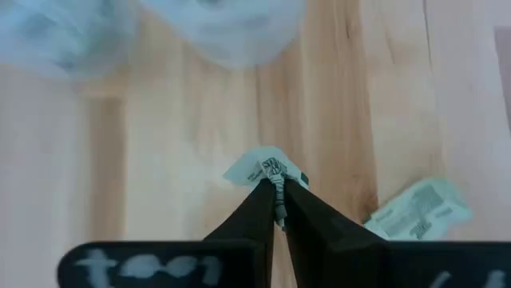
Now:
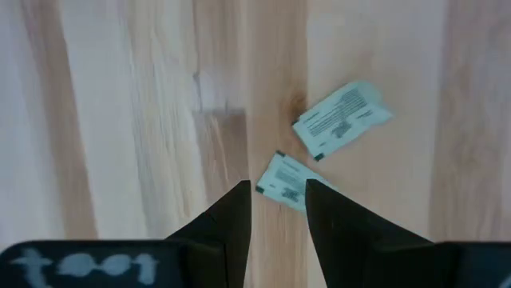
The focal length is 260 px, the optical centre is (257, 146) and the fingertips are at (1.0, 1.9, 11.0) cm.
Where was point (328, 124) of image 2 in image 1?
[405, 223]
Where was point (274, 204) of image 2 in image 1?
out of view
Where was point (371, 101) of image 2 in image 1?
[448, 198]
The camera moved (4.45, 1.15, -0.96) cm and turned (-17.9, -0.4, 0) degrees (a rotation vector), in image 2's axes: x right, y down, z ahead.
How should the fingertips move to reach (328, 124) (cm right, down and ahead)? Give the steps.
Match in image 1: (405, 223)
Lens distortion: small
Corrected for the turn = (405, 223) rotated by (17.9, 0.4, 0) degrees = (401, 140)
Shift in x = 401 − 328 = 73 px
Pixels from centre = 401 − 257 = 144 px
Depth = (focal length × move right − pixels from centre × move ahead) ÷ shift = (260 × 4.45 − 144 × (-0.96)) ÷ 73 = (1157 − (-138.24)) ÷ 73 = 1295.24 ÷ 73 = 17.7 cm
Right of the camera = (x − centre x) × depth ÷ focal length = (328 − 257) × 17.7 ÷ 260 = 4.8 cm
Down from the camera = (y − centre y) × depth ÷ focal length = (124 − 146) × 17.7 ÷ 260 = -1.5 cm
From the fingertips = (right, down, depth) − fingertips = (4.8, -1.5, 17.7) − (1.0, 1.9, 11.0) = (3.8, -3.4, 6.7) cm
Between the fingers? no
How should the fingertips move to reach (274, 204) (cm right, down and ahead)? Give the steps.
Match in image 1: out of view, so can't triangulate
Depth ≈ 19.0 cm
Right of the camera = (x − centre x) × depth ÷ focal length = (274 − 257) × 19.0 ÷ 260 = 1.2 cm
Down from the camera = (y − centre y) × depth ÷ focal length = (204 − 146) × 19.0 ÷ 260 = 4.2 cm
From the fingertips = (right, down, depth) − fingertips = (1.2, 4.2, 19.0) − (1.0, 1.9, 11.0) = (0.2, 2.3, 8.0) cm
Between the fingers? no
